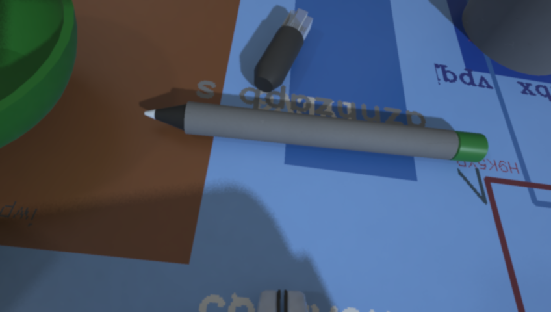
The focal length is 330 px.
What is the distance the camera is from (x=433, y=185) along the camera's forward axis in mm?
137

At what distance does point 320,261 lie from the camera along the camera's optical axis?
0.12m

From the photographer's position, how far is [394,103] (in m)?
0.16

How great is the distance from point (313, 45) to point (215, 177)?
0.285ft

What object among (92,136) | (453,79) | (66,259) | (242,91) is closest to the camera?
(66,259)

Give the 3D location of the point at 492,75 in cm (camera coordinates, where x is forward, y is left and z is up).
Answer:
(17.5, -11.5, 4.2)

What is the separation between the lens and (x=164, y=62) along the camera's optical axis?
149 mm

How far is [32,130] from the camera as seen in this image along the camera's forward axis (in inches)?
4.92

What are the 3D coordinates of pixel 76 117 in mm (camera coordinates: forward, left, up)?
(130, 78, 15)

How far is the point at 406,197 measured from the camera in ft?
0.44

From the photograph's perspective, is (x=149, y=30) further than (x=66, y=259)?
Yes

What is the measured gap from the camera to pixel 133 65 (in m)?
0.15

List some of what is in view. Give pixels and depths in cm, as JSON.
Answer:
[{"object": "marker", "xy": [323, 131], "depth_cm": 12.9}, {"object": "plug", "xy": [282, 51], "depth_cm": 14.4}]

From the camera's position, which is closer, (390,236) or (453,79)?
(390,236)

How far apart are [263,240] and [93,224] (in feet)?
0.19

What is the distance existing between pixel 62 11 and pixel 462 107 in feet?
0.58

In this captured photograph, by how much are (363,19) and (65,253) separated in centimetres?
17.5

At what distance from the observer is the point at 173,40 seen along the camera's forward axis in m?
0.16
